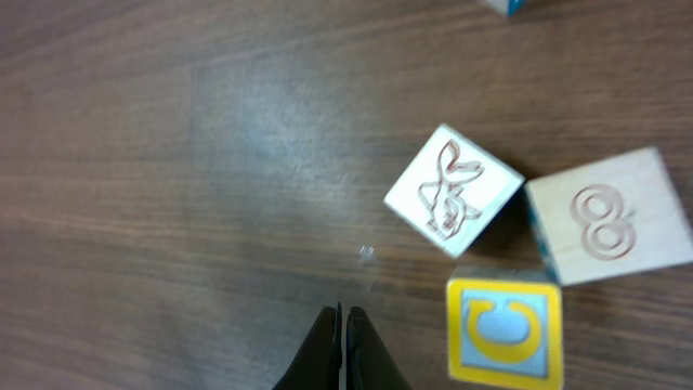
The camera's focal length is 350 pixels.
Would lifting the block at x=453, y=189 straight up in the picture leave it on the right side of the image?
[A] no
[B] yes
[B]
If paint floods the photo upward from the bottom, does the block at x=453, y=189 stay clear of it longer than the cube at x=504, y=310?
[A] yes
[B] no
[A]
